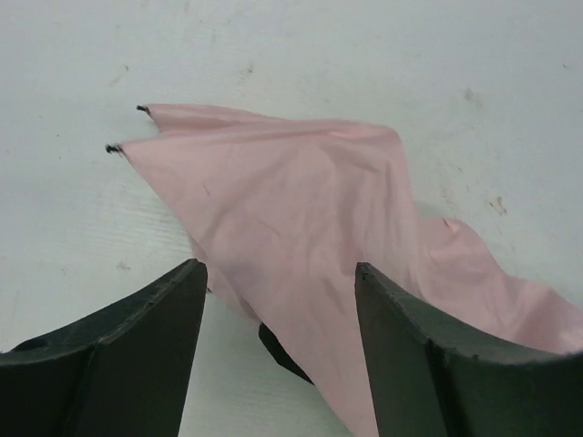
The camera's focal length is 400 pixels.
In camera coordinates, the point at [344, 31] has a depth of 34 cm.
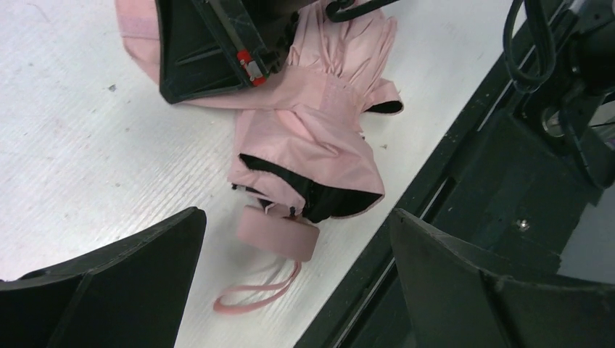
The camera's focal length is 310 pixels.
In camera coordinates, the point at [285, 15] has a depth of 18 cm.
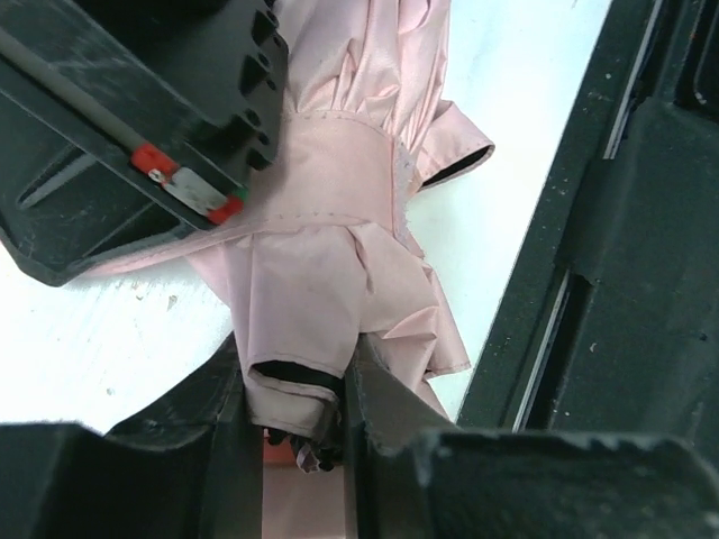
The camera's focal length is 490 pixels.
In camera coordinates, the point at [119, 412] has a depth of 15 cm.
